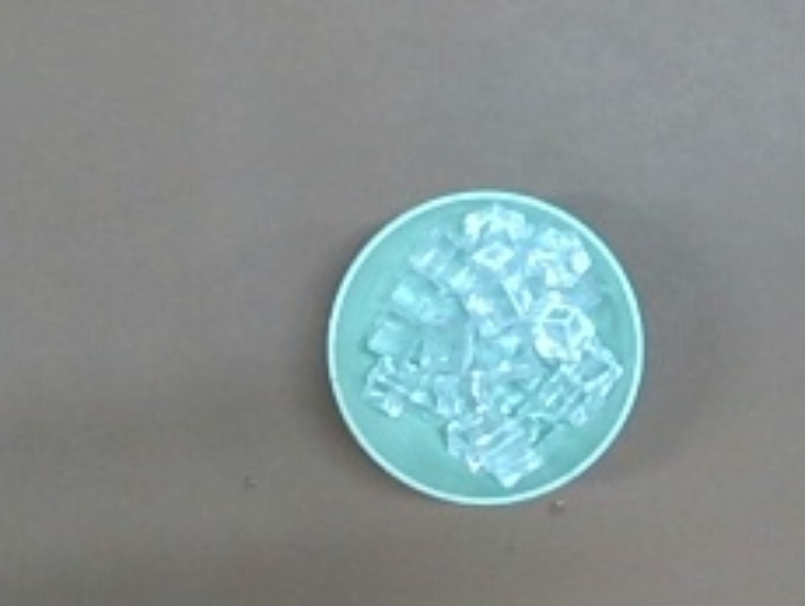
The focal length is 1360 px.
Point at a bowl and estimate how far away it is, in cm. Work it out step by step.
Location: (407, 450)
Opposite edges: (330, 348), (642, 348)
Size in the image = 642 - 330 = 312 px
Physical size ~ 13.4 cm
Distance from the camera = focal length * physical size / size in the image = 1360 * 13.4 / 312 = 58.4 cm
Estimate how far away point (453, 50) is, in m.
0.621
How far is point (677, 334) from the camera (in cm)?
63.5
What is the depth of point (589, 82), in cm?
62.5
